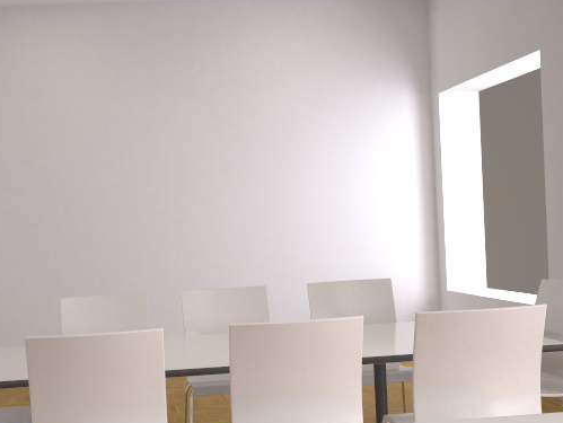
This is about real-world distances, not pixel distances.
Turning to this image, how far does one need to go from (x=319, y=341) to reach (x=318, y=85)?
682 cm

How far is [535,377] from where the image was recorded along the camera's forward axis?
3.69 m

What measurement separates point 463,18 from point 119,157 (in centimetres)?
345

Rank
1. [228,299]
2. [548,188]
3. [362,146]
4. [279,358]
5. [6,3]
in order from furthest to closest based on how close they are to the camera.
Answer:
1. [362,146]
2. [6,3]
3. [548,188]
4. [228,299]
5. [279,358]

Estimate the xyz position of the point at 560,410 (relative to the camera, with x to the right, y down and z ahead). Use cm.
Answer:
(174, 125, 640)

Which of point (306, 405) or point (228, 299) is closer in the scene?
point (306, 405)

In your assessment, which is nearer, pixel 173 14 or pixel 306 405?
pixel 306 405

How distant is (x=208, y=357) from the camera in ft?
13.6

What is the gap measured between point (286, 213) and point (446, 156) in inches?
65.4

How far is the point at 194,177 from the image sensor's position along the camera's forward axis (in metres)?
9.86

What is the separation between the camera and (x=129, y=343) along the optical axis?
3.36 meters

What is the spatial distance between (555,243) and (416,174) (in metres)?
2.78

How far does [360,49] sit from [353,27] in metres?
0.22

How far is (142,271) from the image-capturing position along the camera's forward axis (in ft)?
32.0

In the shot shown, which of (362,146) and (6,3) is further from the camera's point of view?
(362,146)

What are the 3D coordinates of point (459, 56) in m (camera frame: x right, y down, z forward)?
(1.61, -1.40, 9.43)

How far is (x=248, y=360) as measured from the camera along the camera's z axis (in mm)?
3471

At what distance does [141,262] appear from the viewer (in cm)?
975

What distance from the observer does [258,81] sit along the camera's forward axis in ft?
32.7

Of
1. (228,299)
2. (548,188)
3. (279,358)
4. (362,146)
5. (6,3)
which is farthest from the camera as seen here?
(362,146)

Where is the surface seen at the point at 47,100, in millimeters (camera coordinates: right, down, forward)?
(-2266, -1075, 9632)

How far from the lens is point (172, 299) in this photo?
9.79m

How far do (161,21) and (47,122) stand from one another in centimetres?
148
